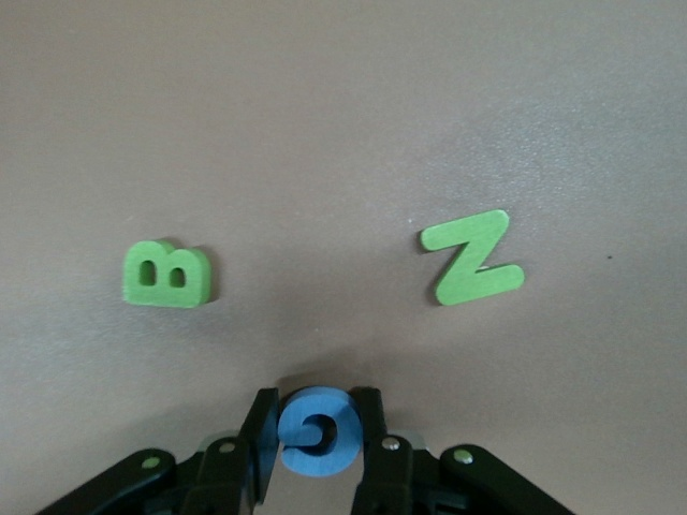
Q1. Depth of pixel (459, 175) from the viewer?
[A] 339 millimeters
[B] 501 millimeters
[C] 155 millimeters
[D] 229 millimeters
A1. [C]

Q2. How far is pixel (623, 153) located from pixel (502, 161)?
[A] 80 millimeters
[B] 13 millimeters
[C] 23 millimeters
[D] 43 millimeters
A2. [D]

Q3. What's the depth to pixel (194, 191)?
[A] 163 millimeters
[B] 66 millimeters
[C] 42 millimeters
[D] 104 millimeters
A3. [A]

Q4. Please estimate how far pixel (180, 90) lies from pixel (642, 312).
[A] 371 millimeters
[B] 194 millimeters
[C] 1350 millimeters
[D] 708 millimeters
A4. [B]

Q5. Between pixel (605, 416) and pixel (459, 175), what's the distance?
[A] 73 millimeters
[B] 105 millimeters
[C] 151 millimeters
A5. [B]

